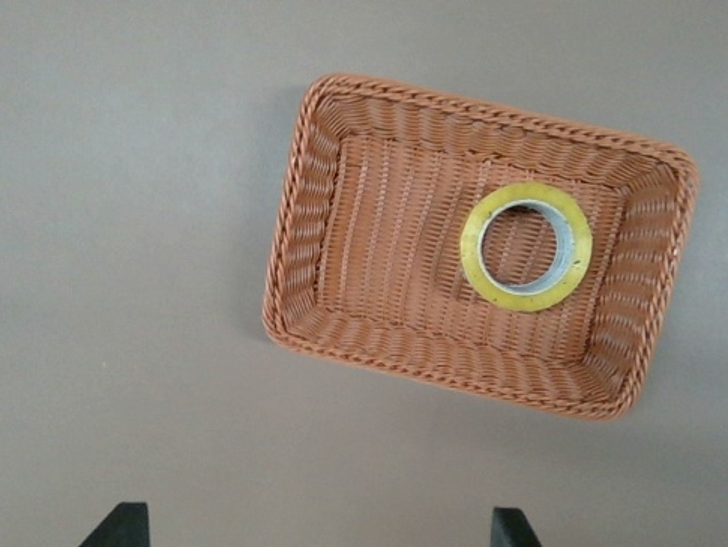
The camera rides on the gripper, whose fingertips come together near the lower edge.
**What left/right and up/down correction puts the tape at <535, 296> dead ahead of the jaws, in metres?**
0.170 metres right, then 0.051 metres up.

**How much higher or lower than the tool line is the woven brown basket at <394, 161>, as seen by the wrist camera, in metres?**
0.177 metres up.

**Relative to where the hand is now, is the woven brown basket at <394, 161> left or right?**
Right.

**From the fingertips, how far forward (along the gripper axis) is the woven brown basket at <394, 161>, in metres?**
0.408 metres.

